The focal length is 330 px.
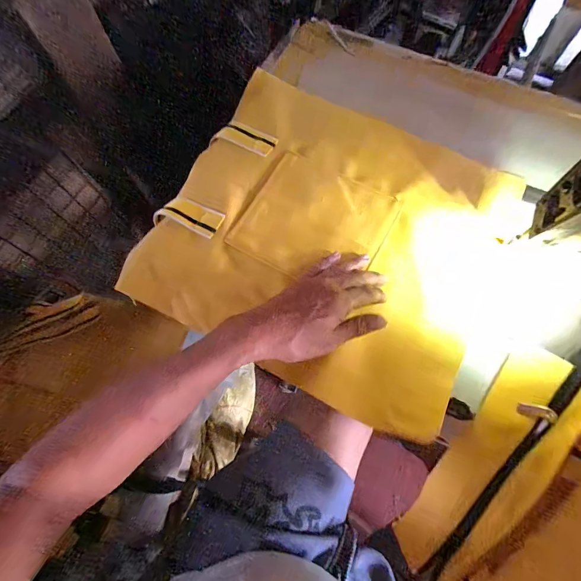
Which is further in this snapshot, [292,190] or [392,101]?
[392,101]

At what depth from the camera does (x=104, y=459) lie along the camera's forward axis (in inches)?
10.54

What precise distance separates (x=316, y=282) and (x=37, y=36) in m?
0.643

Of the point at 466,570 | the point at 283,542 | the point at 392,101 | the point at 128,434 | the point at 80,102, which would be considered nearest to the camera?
the point at 128,434

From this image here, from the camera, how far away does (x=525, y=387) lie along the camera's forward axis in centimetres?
32.9

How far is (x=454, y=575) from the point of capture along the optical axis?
301 millimetres

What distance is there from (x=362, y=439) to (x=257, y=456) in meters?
0.154

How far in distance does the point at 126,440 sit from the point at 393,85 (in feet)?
1.895

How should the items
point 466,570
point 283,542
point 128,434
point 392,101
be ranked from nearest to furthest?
point 128,434, point 466,570, point 283,542, point 392,101

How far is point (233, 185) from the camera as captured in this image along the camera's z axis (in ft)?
1.342

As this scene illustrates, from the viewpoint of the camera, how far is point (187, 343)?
0.366 m

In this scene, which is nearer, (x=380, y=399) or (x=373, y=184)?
(x=380, y=399)

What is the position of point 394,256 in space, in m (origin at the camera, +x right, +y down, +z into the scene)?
(0.121, -0.040, 0.388)

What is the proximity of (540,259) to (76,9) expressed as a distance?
83.7 centimetres

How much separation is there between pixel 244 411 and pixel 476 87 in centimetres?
91.1

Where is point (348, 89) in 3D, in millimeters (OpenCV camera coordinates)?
(88, -307, 507)

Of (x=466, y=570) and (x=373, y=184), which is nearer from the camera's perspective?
(x=466, y=570)

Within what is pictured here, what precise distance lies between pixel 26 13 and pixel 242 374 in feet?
2.855

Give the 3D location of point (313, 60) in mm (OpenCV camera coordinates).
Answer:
(34, -342, 494)

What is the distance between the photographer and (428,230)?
0.401 m

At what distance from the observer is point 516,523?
0.914ft

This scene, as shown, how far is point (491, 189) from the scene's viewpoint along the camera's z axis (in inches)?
16.56

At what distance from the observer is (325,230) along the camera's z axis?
0.394 metres
